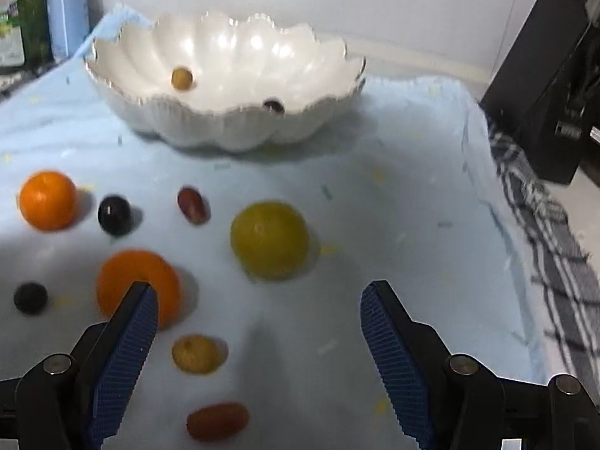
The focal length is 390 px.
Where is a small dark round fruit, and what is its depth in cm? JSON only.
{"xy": [114, 209], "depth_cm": 25.0}
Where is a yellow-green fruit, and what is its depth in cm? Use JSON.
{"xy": [270, 237], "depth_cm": 22.2}
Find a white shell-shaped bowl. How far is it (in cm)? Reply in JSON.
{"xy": [241, 63], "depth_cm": 48.3}
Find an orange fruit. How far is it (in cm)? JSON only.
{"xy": [48, 198], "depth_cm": 24.0}
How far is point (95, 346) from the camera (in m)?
0.08
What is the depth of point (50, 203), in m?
0.24
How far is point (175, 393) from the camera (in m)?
0.17
